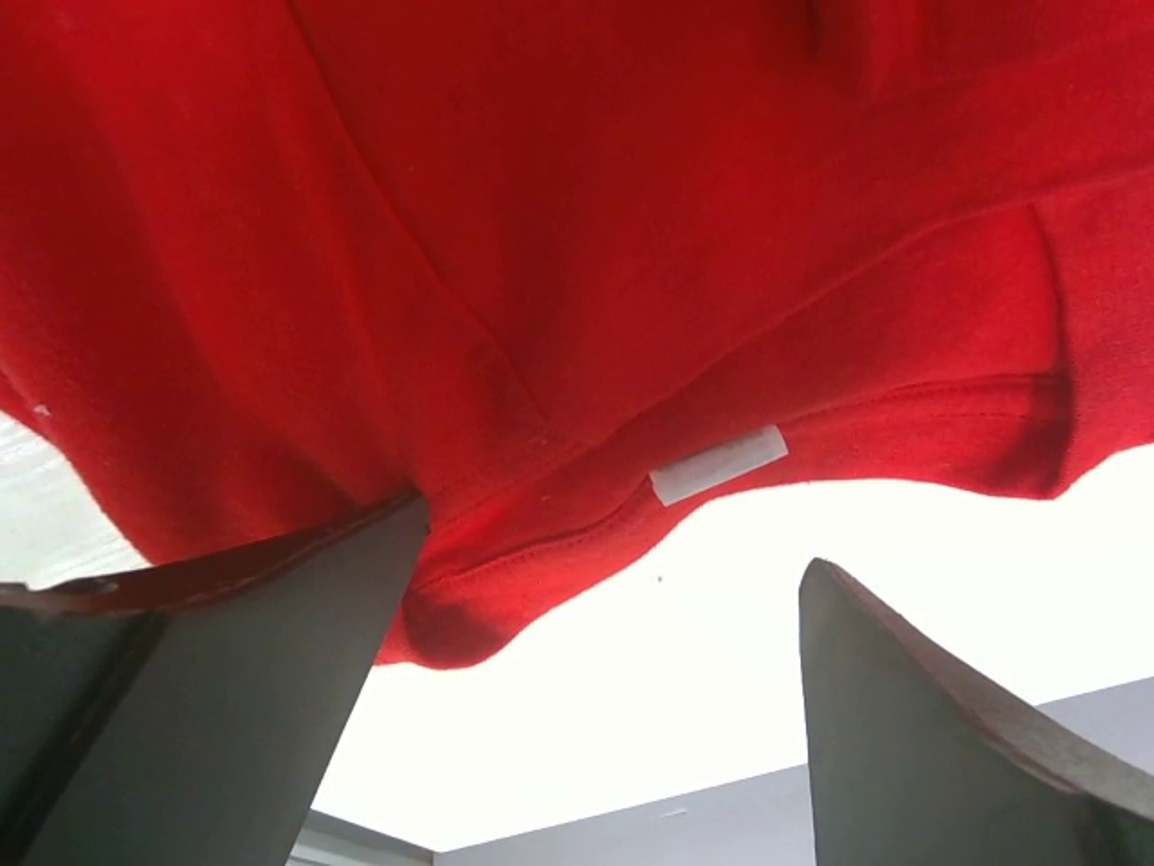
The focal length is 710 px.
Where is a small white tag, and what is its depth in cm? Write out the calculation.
Location: (718, 464)
Endpoints: (655, 490), (783, 439)
Size in the image = sqrt((783 - 655)^2 + (490 - 439)^2) = 138 px
Real size: about 3.1 cm
Depth = focal length * real size / size in the image = 710 * 3.1 / 138 = 15.9 cm
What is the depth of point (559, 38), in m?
0.107
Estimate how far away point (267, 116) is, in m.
0.112
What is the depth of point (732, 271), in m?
0.132
